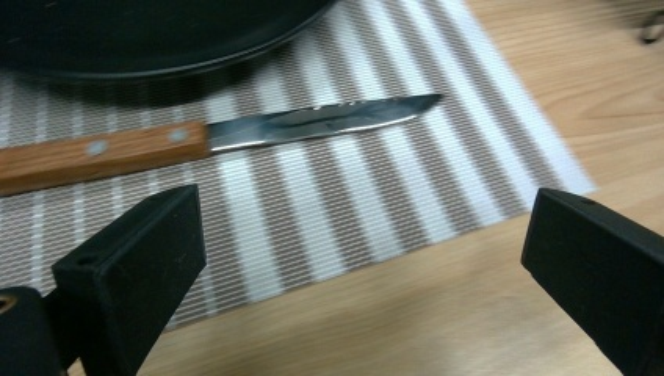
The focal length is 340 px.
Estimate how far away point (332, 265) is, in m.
0.120
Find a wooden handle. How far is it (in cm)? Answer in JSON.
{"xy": [47, 165], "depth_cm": 11.4}
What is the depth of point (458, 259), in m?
0.126
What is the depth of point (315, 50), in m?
0.166
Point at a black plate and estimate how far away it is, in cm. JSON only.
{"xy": [69, 39], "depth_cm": 13.9}
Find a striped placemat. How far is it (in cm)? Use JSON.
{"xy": [321, 207], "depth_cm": 12.9}
